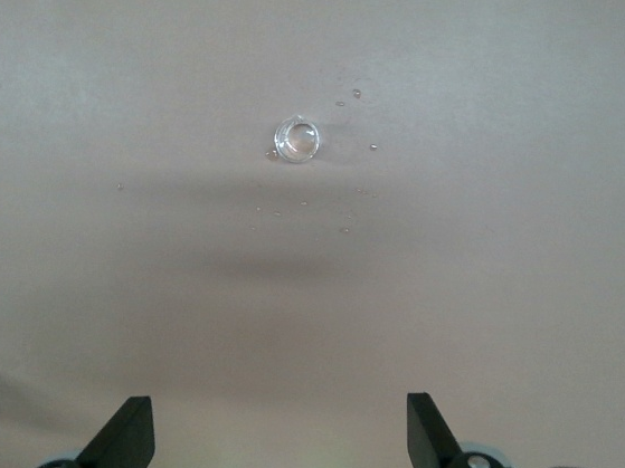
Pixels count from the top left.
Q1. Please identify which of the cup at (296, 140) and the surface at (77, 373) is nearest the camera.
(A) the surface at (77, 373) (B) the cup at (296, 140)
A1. B

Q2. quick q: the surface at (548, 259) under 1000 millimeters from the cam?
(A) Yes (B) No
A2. A

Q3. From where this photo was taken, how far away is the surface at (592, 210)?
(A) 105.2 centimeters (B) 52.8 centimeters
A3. B

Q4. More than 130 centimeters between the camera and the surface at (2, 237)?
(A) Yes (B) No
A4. B

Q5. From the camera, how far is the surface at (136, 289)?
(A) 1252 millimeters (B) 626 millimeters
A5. B

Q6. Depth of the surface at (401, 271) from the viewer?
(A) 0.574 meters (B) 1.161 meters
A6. A

